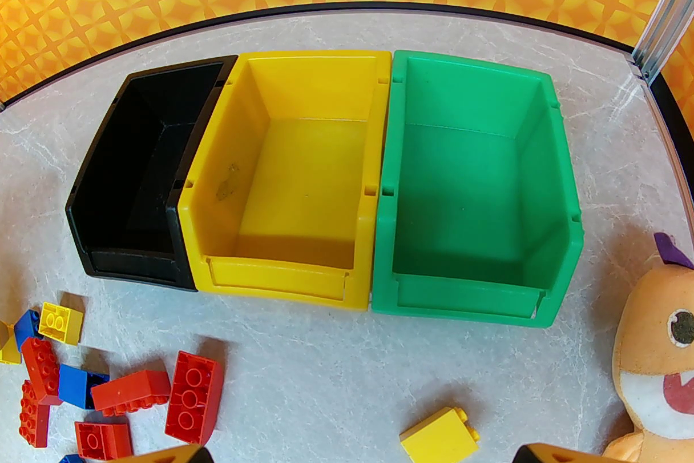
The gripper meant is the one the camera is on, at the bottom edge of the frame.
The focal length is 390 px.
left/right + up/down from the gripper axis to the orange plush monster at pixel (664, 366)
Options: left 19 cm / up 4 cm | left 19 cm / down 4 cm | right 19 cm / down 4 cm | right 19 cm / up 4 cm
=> right 19 cm / down 4 cm
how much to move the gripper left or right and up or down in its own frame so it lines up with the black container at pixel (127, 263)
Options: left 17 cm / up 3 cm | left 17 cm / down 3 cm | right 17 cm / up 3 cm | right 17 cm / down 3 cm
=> left 17 cm / down 3 cm
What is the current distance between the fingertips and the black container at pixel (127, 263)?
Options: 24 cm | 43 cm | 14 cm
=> 24 cm
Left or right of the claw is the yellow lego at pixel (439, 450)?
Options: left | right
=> right
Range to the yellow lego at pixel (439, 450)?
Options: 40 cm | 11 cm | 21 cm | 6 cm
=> 21 cm
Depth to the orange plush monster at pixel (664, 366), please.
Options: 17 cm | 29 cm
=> 17 cm
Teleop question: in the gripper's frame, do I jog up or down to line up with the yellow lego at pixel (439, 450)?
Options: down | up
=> down
